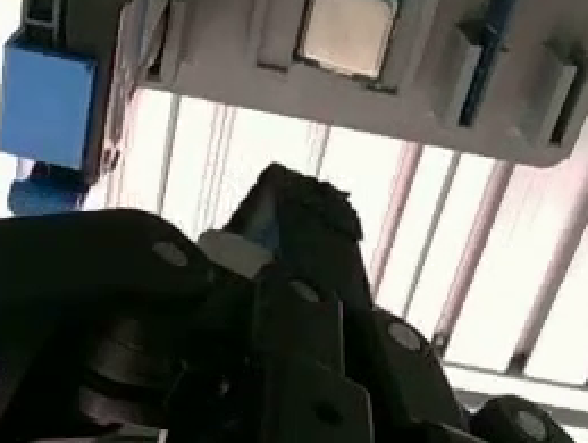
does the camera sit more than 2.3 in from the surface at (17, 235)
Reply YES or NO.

YES.

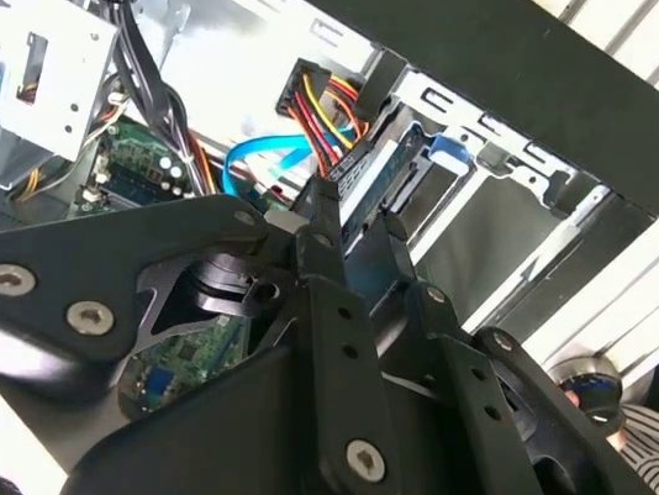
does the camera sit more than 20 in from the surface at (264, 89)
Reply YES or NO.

NO.

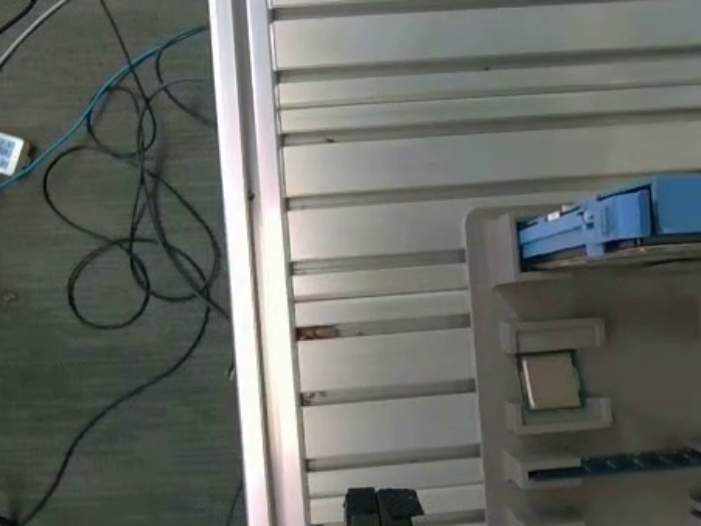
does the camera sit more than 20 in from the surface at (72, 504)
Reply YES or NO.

YES.

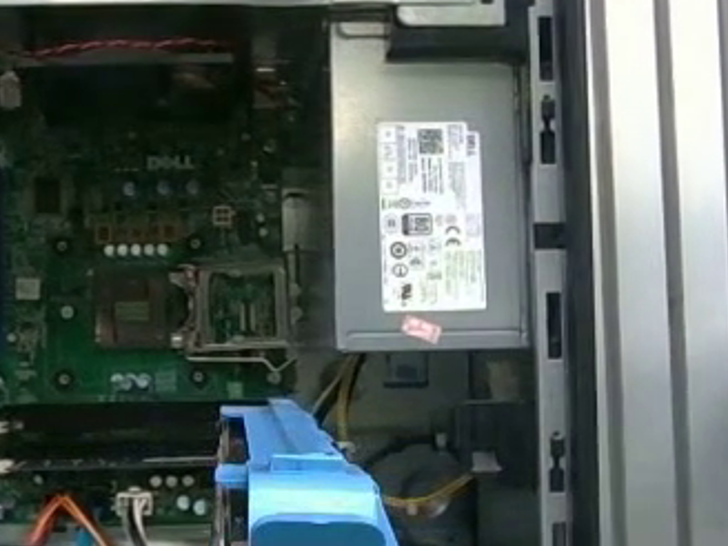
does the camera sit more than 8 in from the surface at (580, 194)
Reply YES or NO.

YES.

